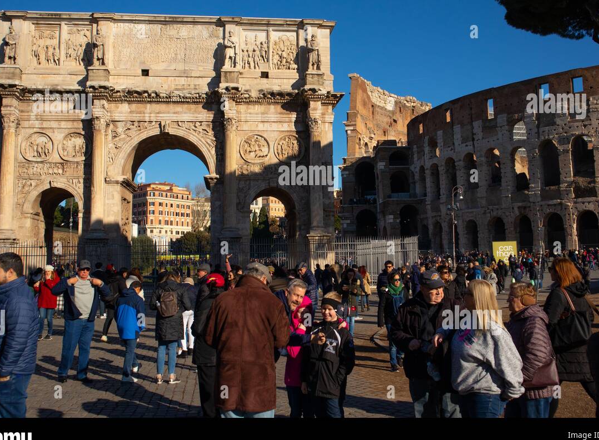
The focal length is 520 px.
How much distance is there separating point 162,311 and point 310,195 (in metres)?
13.3

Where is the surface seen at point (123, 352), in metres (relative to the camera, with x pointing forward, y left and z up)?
(10.04, 3.35, -2.52)

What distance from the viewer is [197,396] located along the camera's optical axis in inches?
262

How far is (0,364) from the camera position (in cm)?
410

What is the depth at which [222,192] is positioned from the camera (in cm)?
2003

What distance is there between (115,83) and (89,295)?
14299 mm

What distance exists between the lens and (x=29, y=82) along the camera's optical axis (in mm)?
19621

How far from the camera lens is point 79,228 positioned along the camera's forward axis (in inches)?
782

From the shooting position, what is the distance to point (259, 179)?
66.5 ft

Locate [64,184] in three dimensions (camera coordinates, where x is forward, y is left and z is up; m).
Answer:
(19.83, 8.96, 1.35)

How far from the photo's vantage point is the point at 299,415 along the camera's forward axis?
4424 mm

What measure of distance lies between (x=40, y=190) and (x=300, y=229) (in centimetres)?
999

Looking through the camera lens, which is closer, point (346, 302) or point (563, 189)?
point (346, 302)

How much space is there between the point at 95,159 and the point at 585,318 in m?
18.2

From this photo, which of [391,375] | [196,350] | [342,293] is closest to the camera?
[196,350]

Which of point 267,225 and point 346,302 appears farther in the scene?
point 267,225

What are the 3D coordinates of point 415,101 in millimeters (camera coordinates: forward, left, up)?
(64344, -14553, 14896)

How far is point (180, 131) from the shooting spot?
20116mm

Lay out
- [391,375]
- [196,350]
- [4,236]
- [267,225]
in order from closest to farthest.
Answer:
[196,350] < [391,375] < [4,236] < [267,225]

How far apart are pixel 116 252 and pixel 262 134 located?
7106 millimetres

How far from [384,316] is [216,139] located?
1336cm

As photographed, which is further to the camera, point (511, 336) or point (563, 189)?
point (563, 189)

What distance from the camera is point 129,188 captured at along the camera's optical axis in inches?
829
